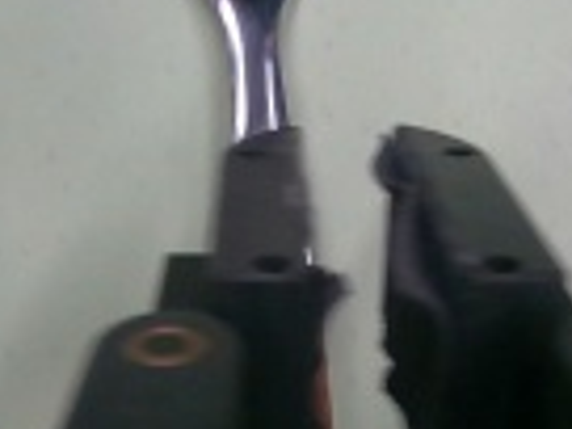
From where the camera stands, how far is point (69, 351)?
0.445ft

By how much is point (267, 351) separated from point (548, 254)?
0.027 metres

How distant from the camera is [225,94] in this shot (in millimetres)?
145

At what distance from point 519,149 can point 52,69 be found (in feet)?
0.248

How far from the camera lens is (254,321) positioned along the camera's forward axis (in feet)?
0.269

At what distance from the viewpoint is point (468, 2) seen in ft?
0.501

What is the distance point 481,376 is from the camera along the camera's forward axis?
8.0cm

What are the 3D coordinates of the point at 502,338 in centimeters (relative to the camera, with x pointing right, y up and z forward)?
(1.9, -1.1, 8.0)

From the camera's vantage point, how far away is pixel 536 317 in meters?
0.081

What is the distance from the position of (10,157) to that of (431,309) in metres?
0.080

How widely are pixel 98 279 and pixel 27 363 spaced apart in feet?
0.053

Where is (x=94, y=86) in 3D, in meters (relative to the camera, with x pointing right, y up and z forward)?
(-0.030, 0.020, 0.142)

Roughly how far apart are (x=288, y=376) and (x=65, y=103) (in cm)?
7.4

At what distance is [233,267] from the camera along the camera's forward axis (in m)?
0.083

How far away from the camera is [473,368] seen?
0.080 m

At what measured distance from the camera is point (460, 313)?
0.261ft

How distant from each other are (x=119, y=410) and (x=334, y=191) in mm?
81

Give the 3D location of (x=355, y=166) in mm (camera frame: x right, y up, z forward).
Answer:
(11, 8, 146)
